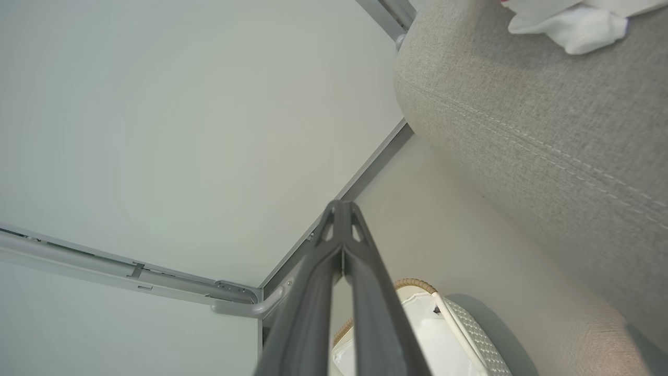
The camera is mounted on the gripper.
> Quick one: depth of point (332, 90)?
65.6 centimeters.
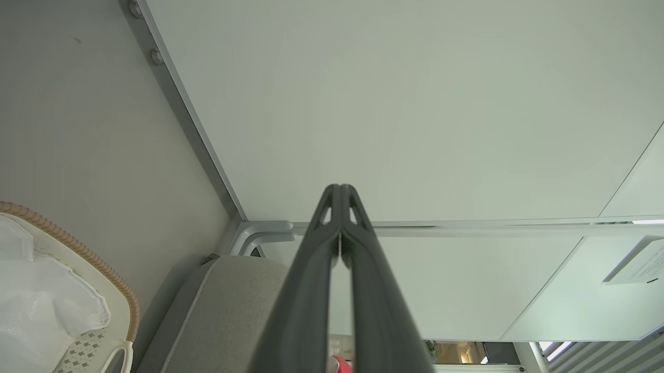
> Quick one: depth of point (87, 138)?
47.4 centimeters.
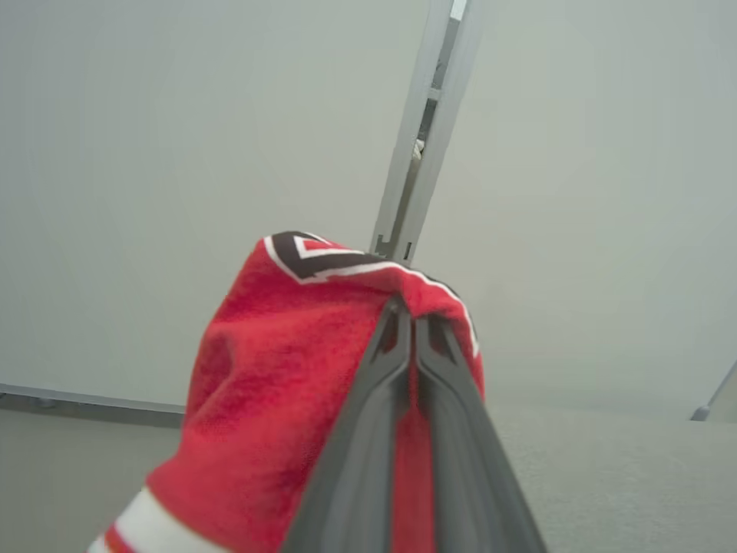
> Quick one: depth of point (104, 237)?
66.6 centimeters.
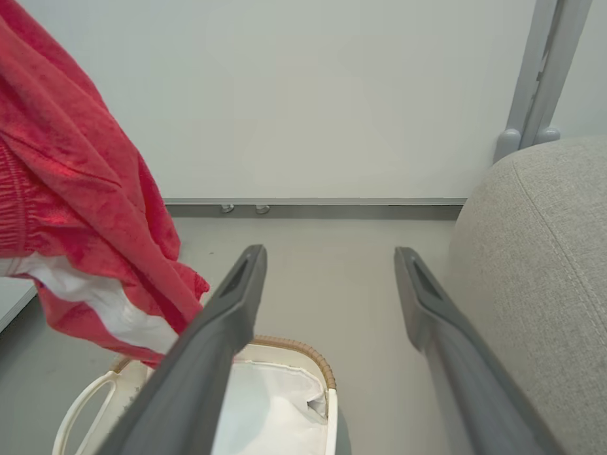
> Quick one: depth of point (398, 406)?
48.0 centimeters.
